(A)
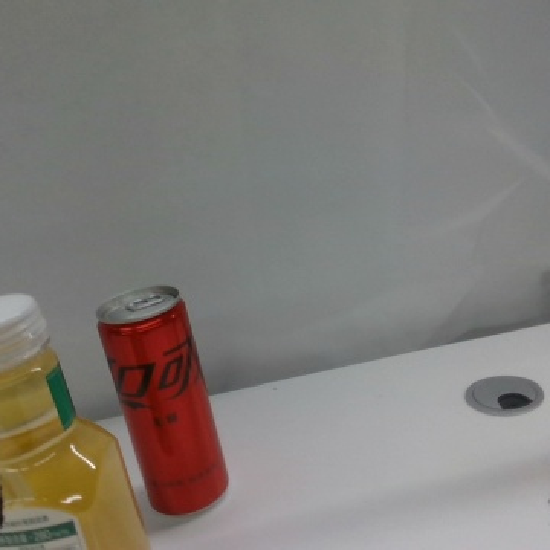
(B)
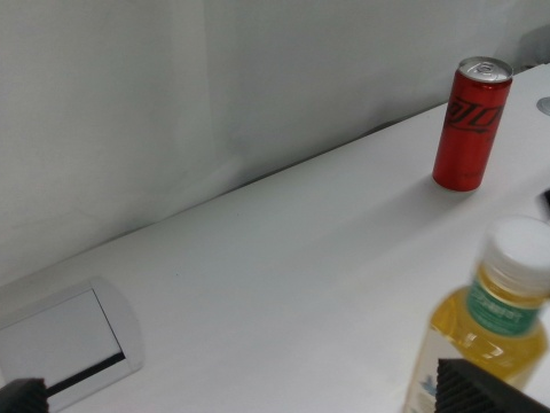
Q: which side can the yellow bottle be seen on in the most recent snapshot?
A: Right.
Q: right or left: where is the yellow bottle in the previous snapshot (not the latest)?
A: Left.
